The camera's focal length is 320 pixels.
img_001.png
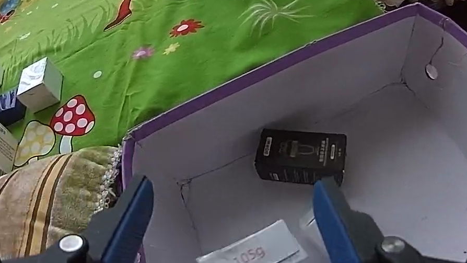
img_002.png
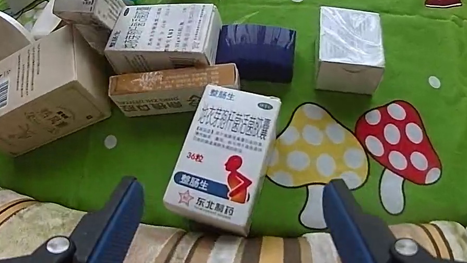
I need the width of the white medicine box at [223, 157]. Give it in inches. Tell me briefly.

Somewhere near 1.6 inches.

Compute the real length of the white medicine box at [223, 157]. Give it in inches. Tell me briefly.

Somewhere around 2.7 inches.

